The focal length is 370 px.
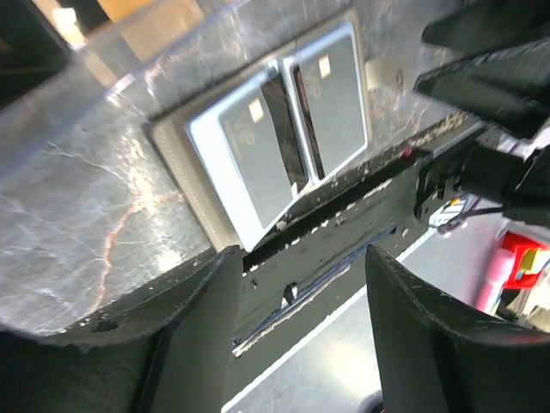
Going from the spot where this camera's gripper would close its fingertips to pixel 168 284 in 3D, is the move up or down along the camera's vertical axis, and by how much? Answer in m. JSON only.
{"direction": "down", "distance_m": 0.028}

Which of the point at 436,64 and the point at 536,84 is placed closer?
the point at 536,84

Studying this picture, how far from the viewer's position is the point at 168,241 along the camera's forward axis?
8.70 inches

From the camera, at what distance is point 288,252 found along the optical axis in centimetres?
29.6

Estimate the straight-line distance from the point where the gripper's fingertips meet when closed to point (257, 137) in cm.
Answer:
9.3

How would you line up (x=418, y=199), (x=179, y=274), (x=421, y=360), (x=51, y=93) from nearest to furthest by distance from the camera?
(x=421, y=360) < (x=51, y=93) < (x=179, y=274) < (x=418, y=199)

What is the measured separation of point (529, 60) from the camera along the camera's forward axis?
0.644 ft

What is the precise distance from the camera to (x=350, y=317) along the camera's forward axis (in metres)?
0.408

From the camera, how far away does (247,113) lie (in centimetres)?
20.7

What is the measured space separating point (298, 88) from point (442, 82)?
9.0 cm

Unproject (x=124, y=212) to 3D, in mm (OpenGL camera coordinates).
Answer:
(-76, -3, -197)

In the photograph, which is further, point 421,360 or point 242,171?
point 242,171

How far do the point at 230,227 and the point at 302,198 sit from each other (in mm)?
69

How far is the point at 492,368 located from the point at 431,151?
1.280 feet

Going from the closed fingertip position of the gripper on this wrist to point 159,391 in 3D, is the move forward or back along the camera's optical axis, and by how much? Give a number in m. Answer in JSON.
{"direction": "back", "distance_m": 0.085}

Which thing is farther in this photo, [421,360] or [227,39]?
[227,39]

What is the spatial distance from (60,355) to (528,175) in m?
0.438

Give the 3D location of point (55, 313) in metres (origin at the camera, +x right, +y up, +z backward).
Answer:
(-0.109, -0.053, -0.195)

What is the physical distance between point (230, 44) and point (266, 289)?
0.587 feet

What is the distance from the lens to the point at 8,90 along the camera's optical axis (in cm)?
12.6

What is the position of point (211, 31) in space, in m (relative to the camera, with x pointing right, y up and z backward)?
(-0.031, 0.088, -0.190)

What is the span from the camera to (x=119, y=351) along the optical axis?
0.168 ft

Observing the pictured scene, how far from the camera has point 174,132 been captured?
19.7cm

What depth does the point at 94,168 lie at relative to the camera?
180 mm

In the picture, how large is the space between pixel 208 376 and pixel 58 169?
0.408 feet

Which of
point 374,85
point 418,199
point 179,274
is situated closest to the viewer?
point 179,274

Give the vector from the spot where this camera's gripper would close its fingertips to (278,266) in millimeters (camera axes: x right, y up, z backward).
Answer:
(-8, -28, -145)
